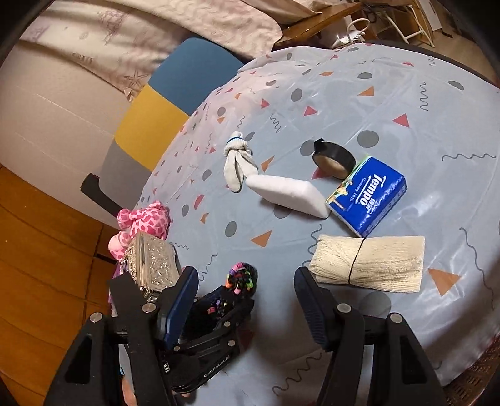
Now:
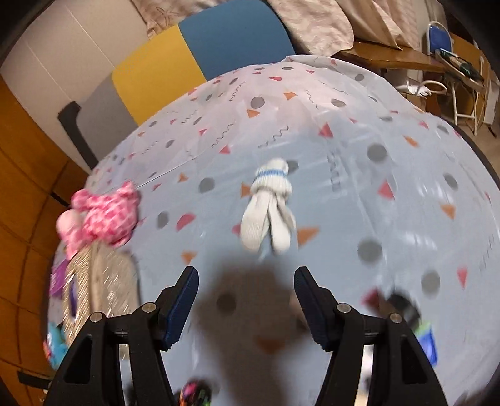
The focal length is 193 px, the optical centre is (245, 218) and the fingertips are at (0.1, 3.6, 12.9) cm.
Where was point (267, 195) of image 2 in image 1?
[232, 152]
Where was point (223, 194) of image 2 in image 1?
[217, 172]
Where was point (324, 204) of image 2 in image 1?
[273, 141]
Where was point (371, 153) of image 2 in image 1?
[293, 97]
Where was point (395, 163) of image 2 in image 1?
[314, 92]
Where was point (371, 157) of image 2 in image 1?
[294, 99]
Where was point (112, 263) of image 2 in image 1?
[154, 243]
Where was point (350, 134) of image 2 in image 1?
[278, 95]
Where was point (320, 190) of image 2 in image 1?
[269, 137]
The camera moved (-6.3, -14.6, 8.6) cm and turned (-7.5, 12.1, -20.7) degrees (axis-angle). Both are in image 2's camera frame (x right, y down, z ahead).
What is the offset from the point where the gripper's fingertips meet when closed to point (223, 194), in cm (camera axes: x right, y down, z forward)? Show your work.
Same point in image 1: (217, 172)
Lens distortion: small
Corrected for the turn = (217, 172) rotated by (7.5, -12.1, 20.7) degrees = (197, 126)
Parallax in y = 126 - 194 = -68 px
Pixels from centre = 126 - 218 = -92 px
Depth = (focal length * move down - pixels from centre * move ahead) / parallax = (193 * (-14.6) - (-92) * 8.6) / (-68) = (-2817.8 - (-791.2)) / (-68) = -2026.6 / (-68) = 29.8 cm
Right of the camera = (x - centre x) * depth / focal length = (223 - 245) * 29.8 / 193 = -3.4 cm
Down from the camera = (y - centre y) * depth / focal length = (194 - 218) * 29.8 / 193 = -3.7 cm
Offset = (right, down, depth) - fingertips = (-3.4, -3.7, 29.8) - (0.1, 3.6, 12.9) = (-3.5, -7.3, 16.9) cm
Would the fingertips close on that exact spot? no
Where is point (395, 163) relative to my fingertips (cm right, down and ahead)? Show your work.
Same point in image 1: (314, 92)
Lens distortion: too large to triangulate
Estimated depth ~ 20.0 cm
Right of the camera ~ 21.0 cm
Down from the camera ~ -7.7 cm
Offset = (right, down, depth) - fingertips = (21.0, -7.7, 20.0) - (0.1, 3.6, 12.9) = (20.9, -11.3, 7.1) cm
Would the fingertips close on that exact spot? no
